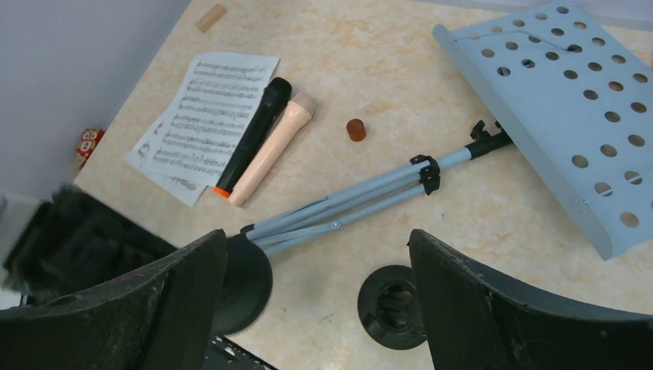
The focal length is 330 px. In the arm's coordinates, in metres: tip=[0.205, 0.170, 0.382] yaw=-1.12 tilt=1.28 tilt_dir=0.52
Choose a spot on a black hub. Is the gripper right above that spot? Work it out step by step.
Black hub: pixel (388, 304)
Spot straight below the gripper: (381, 298)
Offset right in the picture ≈ 0.010 m
Offset up in the picture ≈ -0.007 m
Picture right, in the arm's axes = (cos(yaw), sin(yaw)) = (cos(-1.12), sin(-1.12)) = (0.436, -0.900)
Picture up, in the arm's axes = (-sin(yaw), cos(yaw)) = (0.900, 0.436)
Move = offset right × picture right + offset up × picture up = 0.010 × (0.436, -0.900) + (-0.007) × (0.900, 0.436) = (-0.002, -0.012) m
New position = tip + move = (0.205, 0.170) + (-0.002, -0.012) = (0.203, 0.158) m
Distance to move = √((-0.002)² + (-0.012)²) = 0.012 m
Lined up (within 0.02 m)? 0.012 < 0.02, so yes
